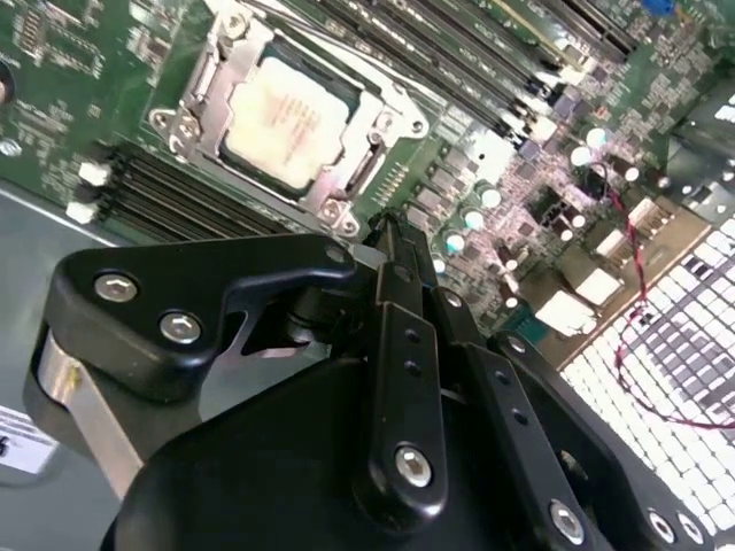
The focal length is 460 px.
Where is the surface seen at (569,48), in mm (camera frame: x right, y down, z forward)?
(82, -90, 181)

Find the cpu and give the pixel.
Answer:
[286,111]

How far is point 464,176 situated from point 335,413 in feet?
0.507

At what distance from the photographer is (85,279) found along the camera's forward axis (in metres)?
0.072

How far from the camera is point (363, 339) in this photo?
0.100 metres

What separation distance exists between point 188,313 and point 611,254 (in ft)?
0.649

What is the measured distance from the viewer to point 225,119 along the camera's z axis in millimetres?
187

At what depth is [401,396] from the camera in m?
0.076

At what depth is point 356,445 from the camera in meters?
0.071

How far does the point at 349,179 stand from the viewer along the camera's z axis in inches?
7.95

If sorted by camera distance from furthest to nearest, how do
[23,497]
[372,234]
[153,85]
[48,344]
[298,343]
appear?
[23,497] → [153,85] → [372,234] → [298,343] → [48,344]

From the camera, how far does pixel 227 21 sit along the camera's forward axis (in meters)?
0.171

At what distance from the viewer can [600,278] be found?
0.203 meters

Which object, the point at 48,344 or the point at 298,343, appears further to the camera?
the point at 298,343

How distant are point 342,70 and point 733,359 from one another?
23.9 centimetres

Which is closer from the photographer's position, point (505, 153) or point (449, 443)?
point (449, 443)

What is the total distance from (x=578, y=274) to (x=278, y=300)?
0.156 meters

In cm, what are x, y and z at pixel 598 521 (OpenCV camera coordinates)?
(4.5, 4.8, 8.7)
